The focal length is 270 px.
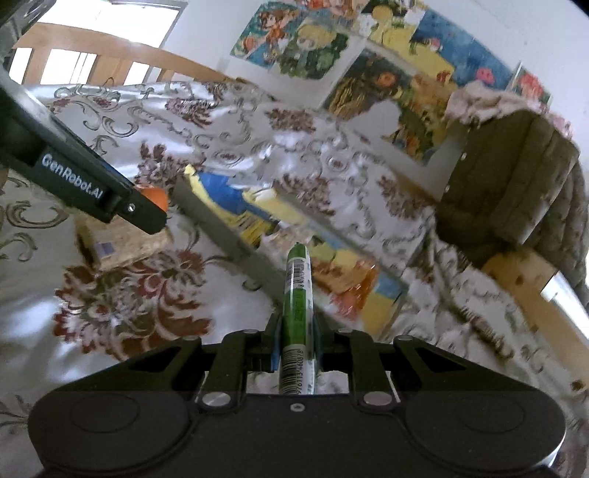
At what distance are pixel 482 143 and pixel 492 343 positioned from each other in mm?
734

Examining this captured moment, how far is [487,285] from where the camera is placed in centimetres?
51.1

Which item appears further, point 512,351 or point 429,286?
point 429,286

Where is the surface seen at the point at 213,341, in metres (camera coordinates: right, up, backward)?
(-0.076, -0.078, -0.230)

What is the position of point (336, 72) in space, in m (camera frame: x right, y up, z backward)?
(0.171, 0.808, -1.030)

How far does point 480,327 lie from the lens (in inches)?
15.37

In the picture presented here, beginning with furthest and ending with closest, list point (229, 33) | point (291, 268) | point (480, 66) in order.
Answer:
point (229, 33) > point (480, 66) > point (291, 268)

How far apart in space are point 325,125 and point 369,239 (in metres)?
0.416

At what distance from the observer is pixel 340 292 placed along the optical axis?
1.061 feet

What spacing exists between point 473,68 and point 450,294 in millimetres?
1118

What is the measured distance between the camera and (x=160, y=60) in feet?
1.841

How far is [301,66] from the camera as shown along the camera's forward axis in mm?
1047

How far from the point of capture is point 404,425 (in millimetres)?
45

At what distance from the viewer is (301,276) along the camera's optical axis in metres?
0.159

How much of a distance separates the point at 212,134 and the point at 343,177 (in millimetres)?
359

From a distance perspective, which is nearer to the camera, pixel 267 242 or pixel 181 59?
pixel 267 242

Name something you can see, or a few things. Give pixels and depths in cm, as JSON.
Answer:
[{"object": "green tube", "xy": [298, 294], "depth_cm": 14.5}]

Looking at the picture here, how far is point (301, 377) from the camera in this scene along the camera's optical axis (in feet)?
0.350
